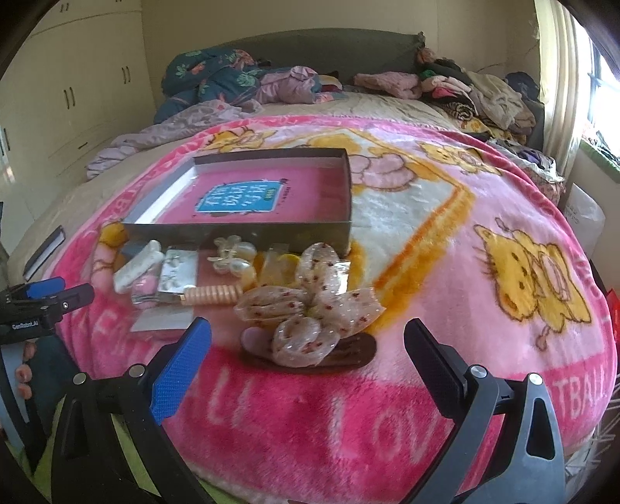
Of the two, the box at (x=248, y=229) and pixel (x=330, y=371), the farther is the box at (x=248, y=229).
The bow clip at (x=306, y=306) is at a depth of 7 inches.
The range from the camera to pixel (x=257, y=366) is 7 inches.
In the comparison between pixel (x=152, y=230) and pixel (x=281, y=388), the closer to the camera is pixel (x=281, y=388).
From the look of it, the pink blanket at (x=426, y=240) is 10 inches from the camera.
From the camera's viewpoint, the closer of pixel (x=461, y=126) and pixel (x=269, y=229) is pixel (x=269, y=229).
Pixel (x=400, y=138) has a depth from the camera of 22 inches.
